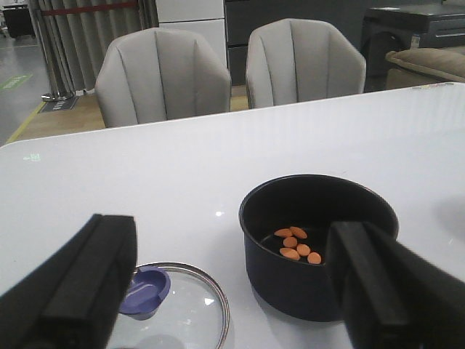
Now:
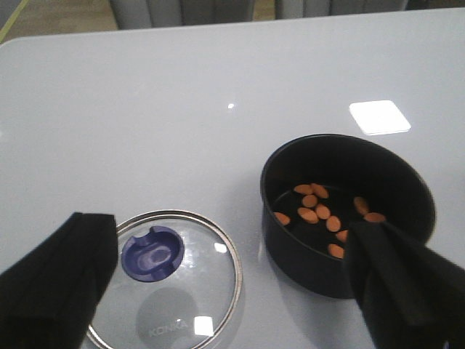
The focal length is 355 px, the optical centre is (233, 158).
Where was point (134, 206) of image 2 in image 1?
hidden
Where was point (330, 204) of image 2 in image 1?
[309, 243]
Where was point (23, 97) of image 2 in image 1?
[18, 185]
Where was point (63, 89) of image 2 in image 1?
[56, 176]
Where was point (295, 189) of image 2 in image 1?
[275, 233]
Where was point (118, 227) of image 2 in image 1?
hidden
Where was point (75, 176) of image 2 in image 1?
hidden
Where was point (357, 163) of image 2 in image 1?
[326, 199]
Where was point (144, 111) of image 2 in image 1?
[132, 186]
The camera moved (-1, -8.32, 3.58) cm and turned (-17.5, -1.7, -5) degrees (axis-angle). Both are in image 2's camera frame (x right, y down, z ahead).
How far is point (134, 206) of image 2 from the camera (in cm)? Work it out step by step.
Match in image 1: hidden, so can't triangulate
Estimated depth ≈ 45.8 cm
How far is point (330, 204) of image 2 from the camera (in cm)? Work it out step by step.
Match in image 1: (309, 243)
Lens distortion: small
With the camera's turn undone = (309, 243) rotated by (17.5, 1.7, 5) degrees = (315, 140)
Shift in y = 140 - 204 = -64 px
Pixels from centre = 140 - 158 = -18 px
Depth = (focal length × move down - pixels from centre × move ahead) / shift = (355 × (-8.32) - (-18) × 3.58) / (-64) = (-2953.6 - (-64.44)) / (-64) = -2889.16 / (-64) = 45.1 cm
